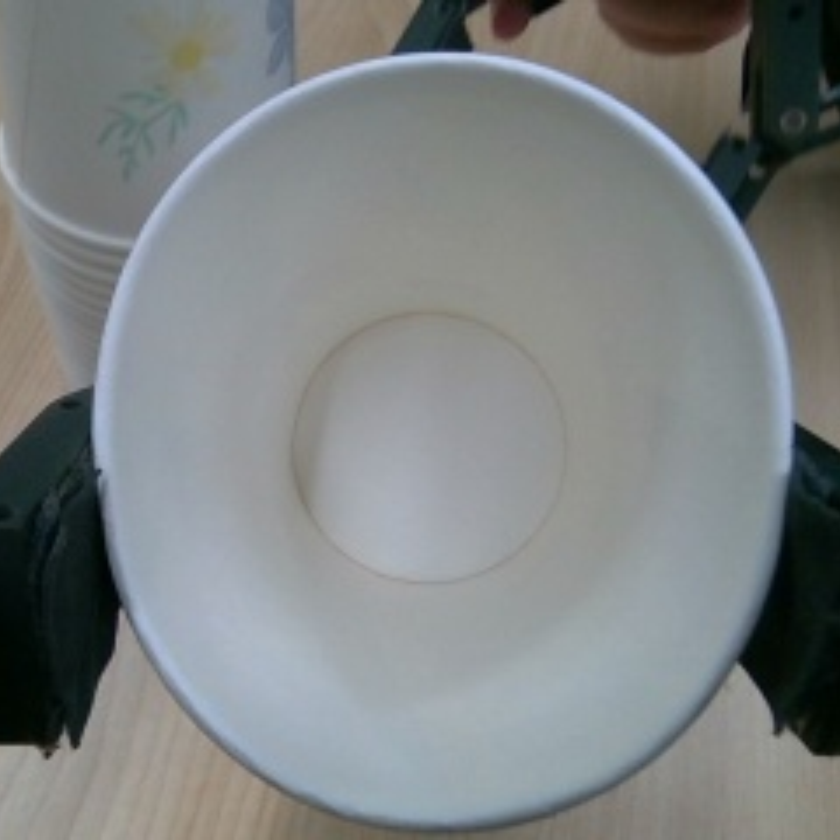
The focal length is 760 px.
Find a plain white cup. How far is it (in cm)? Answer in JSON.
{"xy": [442, 383], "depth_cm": 11.0}
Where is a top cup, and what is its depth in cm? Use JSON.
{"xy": [134, 78], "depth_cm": 13.8}
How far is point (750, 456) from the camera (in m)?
0.08
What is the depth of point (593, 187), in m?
0.08
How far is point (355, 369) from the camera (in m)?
0.11
